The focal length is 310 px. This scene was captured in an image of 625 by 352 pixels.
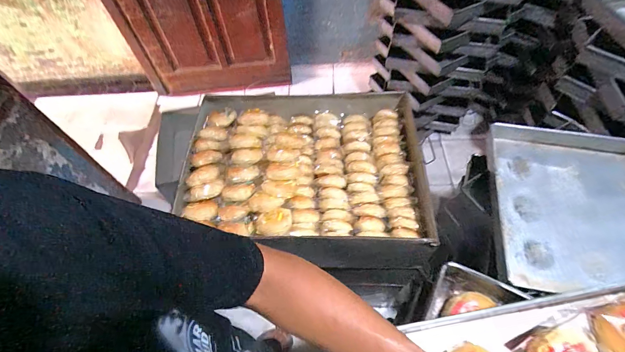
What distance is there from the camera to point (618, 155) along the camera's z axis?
89.9 cm

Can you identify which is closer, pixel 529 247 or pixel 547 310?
pixel 547 310

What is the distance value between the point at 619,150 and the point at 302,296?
106.1 centimetres

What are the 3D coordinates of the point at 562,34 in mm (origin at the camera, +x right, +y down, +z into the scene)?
(1008, -573, 1264)

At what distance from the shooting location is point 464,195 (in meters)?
0.869

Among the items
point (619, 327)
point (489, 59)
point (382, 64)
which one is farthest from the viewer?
point (382, 64)

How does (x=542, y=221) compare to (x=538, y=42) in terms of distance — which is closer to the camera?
(x=542, y=221)

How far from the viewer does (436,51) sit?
1.404 metres

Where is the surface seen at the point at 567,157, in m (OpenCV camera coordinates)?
(0.716, -0.052, 0.878)

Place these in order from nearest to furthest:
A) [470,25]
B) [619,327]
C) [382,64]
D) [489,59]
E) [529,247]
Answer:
[619,327] < [529,247] < [470,25] < [489,59] < [382,64]

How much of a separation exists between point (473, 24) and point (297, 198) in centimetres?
107.2

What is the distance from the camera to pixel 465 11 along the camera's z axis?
4.035 ft

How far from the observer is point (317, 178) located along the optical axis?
889mm

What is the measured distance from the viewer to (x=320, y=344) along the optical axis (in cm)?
36.0

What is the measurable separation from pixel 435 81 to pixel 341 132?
2.711 ft

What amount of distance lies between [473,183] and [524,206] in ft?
0.429

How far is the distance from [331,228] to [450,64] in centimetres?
107.8

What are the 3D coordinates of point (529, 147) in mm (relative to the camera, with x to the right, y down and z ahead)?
(608, -80, 878)

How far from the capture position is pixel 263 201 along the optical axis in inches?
31.15

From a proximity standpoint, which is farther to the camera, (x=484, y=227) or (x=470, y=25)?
(x=470, y=25)

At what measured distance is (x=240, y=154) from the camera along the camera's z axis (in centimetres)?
88.3

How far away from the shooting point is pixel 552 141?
904 millimetres

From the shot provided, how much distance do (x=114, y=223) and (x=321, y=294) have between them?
0.750 ft
